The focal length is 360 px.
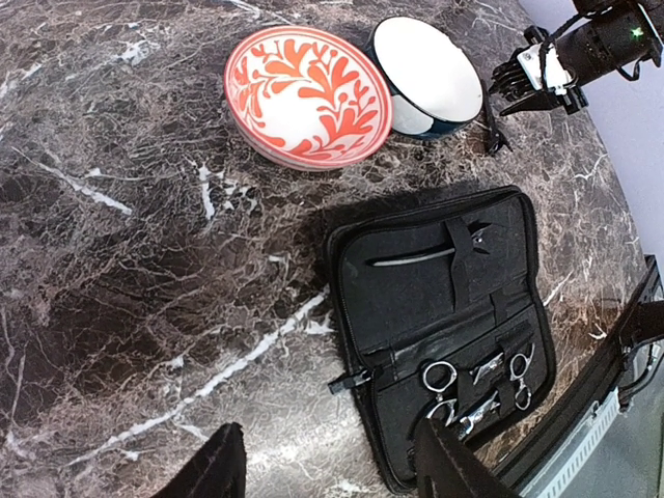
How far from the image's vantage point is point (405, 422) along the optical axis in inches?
9.42

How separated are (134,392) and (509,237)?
0.327 m

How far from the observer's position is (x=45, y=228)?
7.34 inches

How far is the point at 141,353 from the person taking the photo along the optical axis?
0.642 feet

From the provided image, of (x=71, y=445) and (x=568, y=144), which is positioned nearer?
(x=71, y=445)

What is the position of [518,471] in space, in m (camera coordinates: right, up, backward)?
(0.199, -0.225, -0.277)

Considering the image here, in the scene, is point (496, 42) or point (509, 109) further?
point (496, 42)

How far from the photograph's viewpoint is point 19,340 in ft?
0.543

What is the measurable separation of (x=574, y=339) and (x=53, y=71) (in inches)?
23.29

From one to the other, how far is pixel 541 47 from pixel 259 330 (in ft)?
1.191

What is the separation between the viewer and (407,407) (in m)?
0.243

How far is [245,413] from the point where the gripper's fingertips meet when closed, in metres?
0.139

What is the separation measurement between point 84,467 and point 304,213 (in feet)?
0.773

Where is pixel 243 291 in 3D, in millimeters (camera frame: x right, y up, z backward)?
(-52, -27, -228)

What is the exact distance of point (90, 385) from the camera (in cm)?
17.9

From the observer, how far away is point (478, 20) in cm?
42.4

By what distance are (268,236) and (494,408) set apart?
24.0 cm

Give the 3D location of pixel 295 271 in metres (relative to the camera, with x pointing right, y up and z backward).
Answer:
(-0.019, -0.014, -0.243)

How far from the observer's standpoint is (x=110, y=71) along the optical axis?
222mm

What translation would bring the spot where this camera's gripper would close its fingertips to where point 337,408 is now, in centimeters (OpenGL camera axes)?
(0.8, -5.6, -14.0)

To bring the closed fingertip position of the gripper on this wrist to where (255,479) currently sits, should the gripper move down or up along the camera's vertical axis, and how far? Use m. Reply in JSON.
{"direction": "down", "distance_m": 0.099}

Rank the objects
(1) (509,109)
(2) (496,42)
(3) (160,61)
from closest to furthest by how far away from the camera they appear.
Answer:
(3) (160,61) → (1) (509,109) → (2) (496,42)

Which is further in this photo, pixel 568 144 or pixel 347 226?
pixel 568 144

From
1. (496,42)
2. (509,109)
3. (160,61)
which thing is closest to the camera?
(160,61)

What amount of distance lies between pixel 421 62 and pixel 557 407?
38.5 centimetres

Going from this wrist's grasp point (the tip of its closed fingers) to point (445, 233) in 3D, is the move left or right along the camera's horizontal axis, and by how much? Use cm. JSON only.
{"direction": "right", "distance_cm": 9.0}

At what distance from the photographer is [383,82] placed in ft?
0.760
